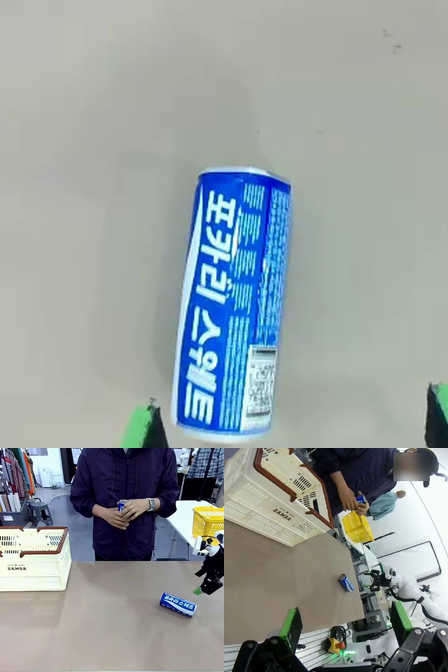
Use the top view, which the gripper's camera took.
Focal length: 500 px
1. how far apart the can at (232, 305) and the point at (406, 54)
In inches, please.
Around 8.3 in
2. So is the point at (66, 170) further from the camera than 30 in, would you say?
No
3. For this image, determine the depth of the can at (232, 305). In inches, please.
Around 8.9 in
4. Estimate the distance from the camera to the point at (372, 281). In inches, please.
Around 11.1 in
